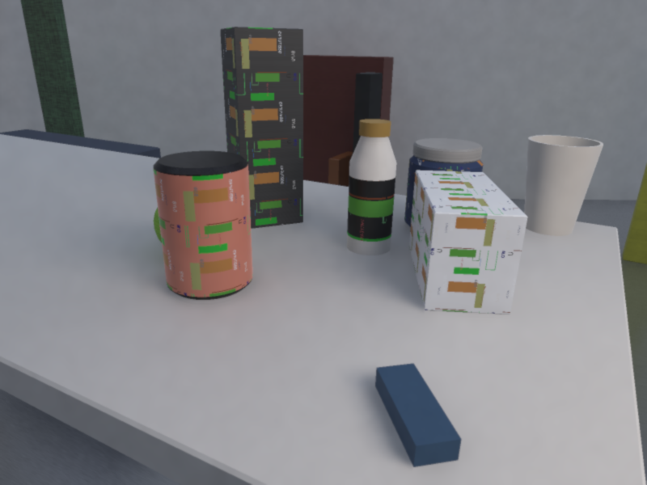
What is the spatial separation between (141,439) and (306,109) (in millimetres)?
2591

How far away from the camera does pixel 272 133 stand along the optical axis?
0.526 meters

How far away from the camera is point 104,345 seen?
33.5cm

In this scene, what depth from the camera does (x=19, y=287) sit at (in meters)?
0.413

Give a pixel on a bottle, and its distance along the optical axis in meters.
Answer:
[371,190], 0.465 meters

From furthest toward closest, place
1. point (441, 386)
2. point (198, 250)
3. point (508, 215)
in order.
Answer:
1. point (198, 250)
2. point (508, 215)
3. point (441, 386)

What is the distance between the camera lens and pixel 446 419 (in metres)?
0.253

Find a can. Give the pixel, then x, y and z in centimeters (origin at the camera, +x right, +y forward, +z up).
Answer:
(205, 223), at (-9.1, 37.0, 1.5)

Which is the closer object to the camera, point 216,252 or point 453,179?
point 216,252

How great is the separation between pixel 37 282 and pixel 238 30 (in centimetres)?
30.0

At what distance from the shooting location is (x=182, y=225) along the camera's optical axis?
371 mm

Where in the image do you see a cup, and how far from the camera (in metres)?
[557,181], 0.523 metres

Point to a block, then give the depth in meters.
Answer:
(417, 415), 0.256 meters

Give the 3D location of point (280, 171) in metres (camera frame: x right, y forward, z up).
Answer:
(-0.049, 0.545, 0.080)

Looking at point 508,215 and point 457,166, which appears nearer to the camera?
point 508,215

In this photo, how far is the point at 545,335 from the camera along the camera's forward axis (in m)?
0.357

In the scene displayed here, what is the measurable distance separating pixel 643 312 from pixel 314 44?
6.924 feet

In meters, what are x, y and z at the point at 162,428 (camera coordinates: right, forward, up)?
(-0.088, 0.263, -0.101)

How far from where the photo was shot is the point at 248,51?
487 mm

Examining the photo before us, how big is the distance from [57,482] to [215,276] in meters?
0.964

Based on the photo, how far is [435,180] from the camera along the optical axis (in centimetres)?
44.4
